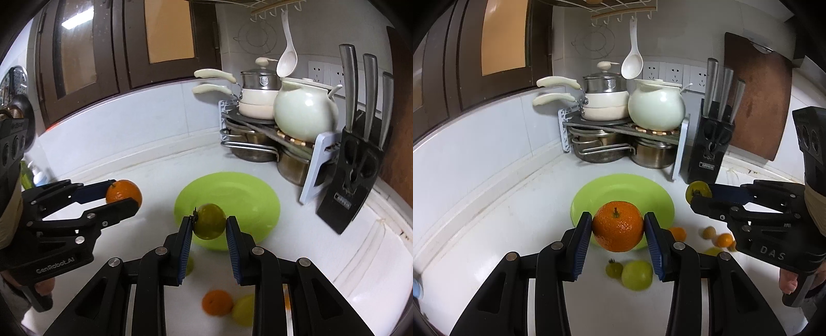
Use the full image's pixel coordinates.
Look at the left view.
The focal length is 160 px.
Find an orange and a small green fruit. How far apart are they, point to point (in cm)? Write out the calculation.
Orange: pixel (217, 302), depth: about 15.7 cm
Small green fruit: pixel (210, 225), depth: about 11.5 cm
Difference across the image: about 12.4 cm
Depth difference = 15.7 - 11.5 = 4.2 cm
Distance = sqrt(difference across the image^2 + depth difference^2) = sqrt(12.4^2 + 4.2^2) = 13.1 cm
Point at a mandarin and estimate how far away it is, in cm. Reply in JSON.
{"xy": [123, 193], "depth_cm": 13.8}
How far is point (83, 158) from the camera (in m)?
0.453
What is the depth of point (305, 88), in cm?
22.1
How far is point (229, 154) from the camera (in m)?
0.542
